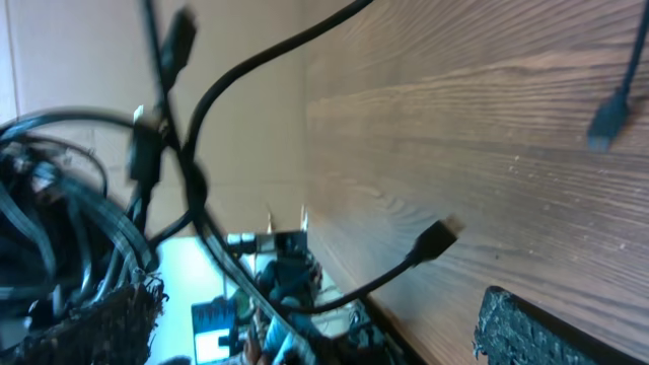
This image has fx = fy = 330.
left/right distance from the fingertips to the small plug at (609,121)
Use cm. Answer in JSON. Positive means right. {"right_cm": 19.0}
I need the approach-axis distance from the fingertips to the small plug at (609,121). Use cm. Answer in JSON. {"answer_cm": 14.3}
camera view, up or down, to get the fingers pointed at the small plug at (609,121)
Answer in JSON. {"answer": "up"}
